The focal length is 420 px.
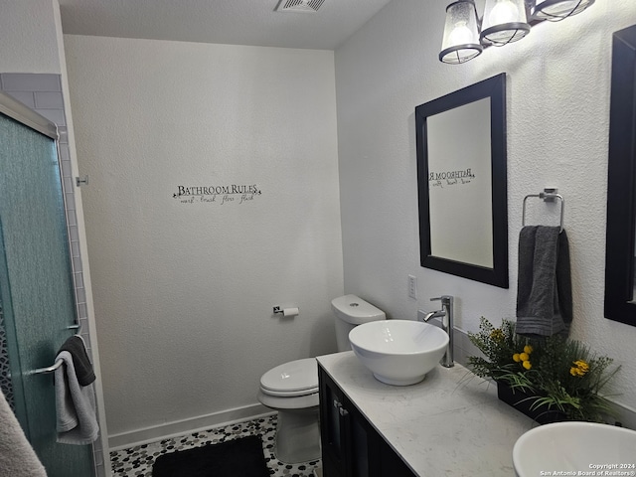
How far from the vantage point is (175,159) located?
2525 mm

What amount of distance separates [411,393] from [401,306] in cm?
71

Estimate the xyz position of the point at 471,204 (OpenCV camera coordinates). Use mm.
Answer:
(610, -136, 1686)

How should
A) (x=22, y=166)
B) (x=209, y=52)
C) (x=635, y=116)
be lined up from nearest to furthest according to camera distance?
(x=635, y=116) → (x=22, y=166) → (x=209, y=52)

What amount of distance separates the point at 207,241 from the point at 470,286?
1605 mm

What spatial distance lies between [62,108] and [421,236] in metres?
1.72

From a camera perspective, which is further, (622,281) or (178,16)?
(178,16)

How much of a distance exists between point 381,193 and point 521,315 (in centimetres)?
116

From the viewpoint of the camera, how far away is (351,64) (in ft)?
8.32

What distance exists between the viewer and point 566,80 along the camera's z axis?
124 centimetres

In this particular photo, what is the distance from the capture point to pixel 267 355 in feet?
9.29

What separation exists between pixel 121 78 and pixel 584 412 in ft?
8.55

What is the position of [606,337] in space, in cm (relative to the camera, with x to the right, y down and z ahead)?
(81, 28, 118)

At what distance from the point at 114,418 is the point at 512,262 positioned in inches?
94.8

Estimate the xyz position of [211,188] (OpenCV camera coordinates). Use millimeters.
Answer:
(-656, -308, 2604)

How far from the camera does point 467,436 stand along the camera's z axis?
1.25 m

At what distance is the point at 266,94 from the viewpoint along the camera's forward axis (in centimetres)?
266

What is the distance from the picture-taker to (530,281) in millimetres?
1322

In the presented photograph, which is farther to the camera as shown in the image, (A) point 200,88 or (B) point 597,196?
(A) point 200,88

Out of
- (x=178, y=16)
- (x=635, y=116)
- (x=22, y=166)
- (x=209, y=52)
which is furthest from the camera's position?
(x=209, y=52)

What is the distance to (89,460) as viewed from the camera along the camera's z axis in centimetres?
195

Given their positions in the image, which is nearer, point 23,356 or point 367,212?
point 23,356

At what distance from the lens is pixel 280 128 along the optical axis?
2.71 meters
